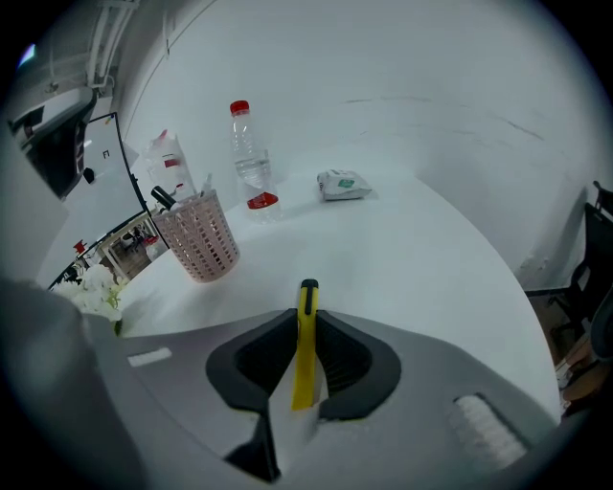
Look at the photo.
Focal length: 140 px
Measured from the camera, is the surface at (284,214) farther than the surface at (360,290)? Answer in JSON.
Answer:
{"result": true}
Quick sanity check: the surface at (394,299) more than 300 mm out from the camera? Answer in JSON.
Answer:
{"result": false}
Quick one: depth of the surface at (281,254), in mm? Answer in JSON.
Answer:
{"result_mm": 201}
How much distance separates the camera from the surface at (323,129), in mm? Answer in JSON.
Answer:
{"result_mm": 506}
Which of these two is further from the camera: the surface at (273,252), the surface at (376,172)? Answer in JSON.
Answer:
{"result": "surface at (376,172)"}
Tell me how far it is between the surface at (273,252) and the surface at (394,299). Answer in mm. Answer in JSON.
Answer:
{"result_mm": 163}
